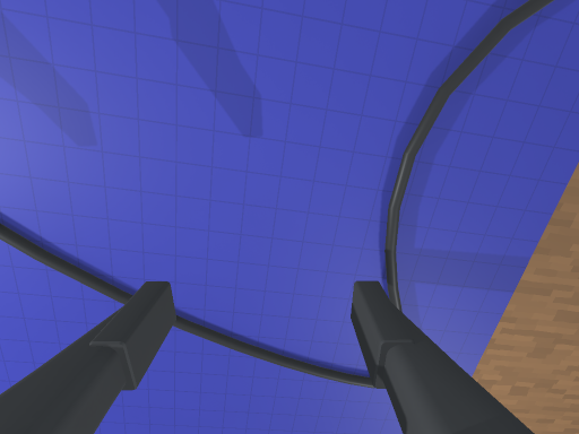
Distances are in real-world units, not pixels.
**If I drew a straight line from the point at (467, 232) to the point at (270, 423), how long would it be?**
roughly 8in

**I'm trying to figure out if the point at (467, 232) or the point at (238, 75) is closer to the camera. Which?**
the point at (238, 75)

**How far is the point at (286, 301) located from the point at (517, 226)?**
roughly 6in

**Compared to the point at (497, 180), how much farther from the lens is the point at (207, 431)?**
roughly 2in

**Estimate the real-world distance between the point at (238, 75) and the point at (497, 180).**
roughly 6in

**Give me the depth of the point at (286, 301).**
roughly 7in

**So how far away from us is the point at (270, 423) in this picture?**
roughly 8in

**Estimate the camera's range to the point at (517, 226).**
roughly 6in

